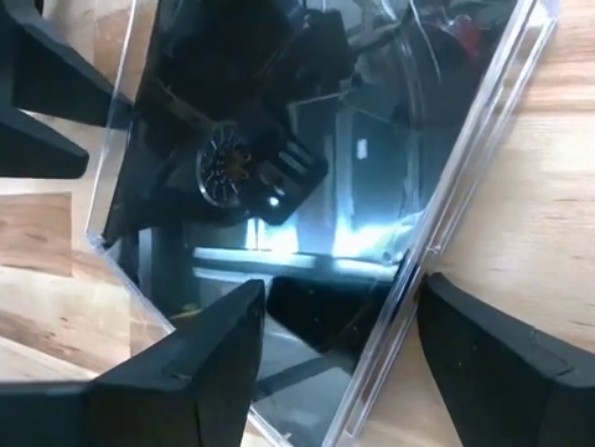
Q1. Distance from the surface at <518, 211> to the surface at <92, 109>?
A1. 15.2 centimetres or so.

Q2. Judge whether the surface at <92, 109> lies more than 7 centimetres away from the camera.
A2. Yes.

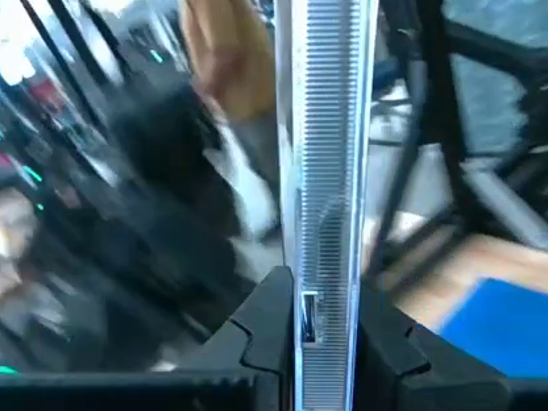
Q3. Distance from the surface at <402, 301> to the surface at <473, 351>?
A3. 12.3 centimetres or so.

Q4. Judge whether the surface at <513, 299> lies more than 100 centimetres away from the camera.
A4. No.

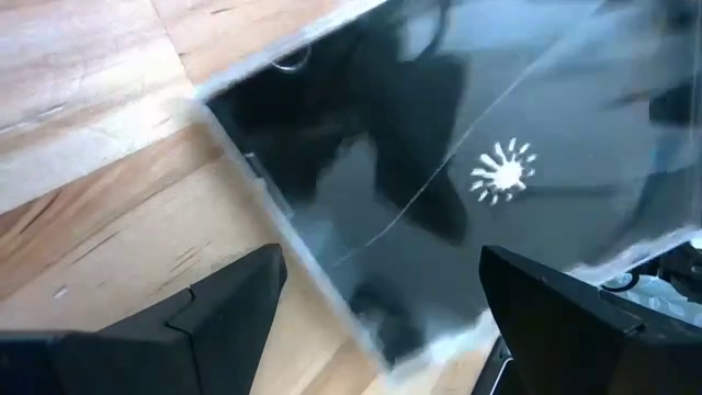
Q5. Distance from the surface at <592, 291> to the surface at <580, 335>?
A5. 1.3 centimetres or so.

Q6. Judge whether the surface at <592, 291> lies more than 16 centimetres away from the camera.
A6. No.

